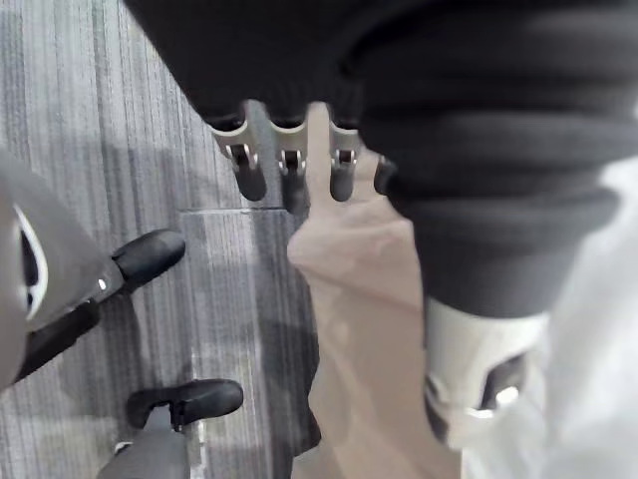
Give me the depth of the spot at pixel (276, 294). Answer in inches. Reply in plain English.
Measured from the camera, the spot at pixel (276, 294) is 24.5 inches away.
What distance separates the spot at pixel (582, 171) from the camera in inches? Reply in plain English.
From where the picture was taken, the spot at pixel (582, 171) is about 2.0 inches away.
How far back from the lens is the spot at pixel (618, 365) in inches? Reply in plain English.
The spot at pixel (618, 365) has a depth from the camera of 3.8 inches.
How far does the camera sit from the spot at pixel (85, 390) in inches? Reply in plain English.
In this image, the depth of the spot at pixel (85, 390) is roughly 20.2 inches.
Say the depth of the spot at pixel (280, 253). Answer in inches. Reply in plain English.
Measured from the camera, the spot at pixel (280, 253) is 24.7 inches away.
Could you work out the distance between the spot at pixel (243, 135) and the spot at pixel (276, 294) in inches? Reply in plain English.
The vector from the spot at pixel (243, 135) to the spot at pixel (276, 294) has a length of 20.6 inches.
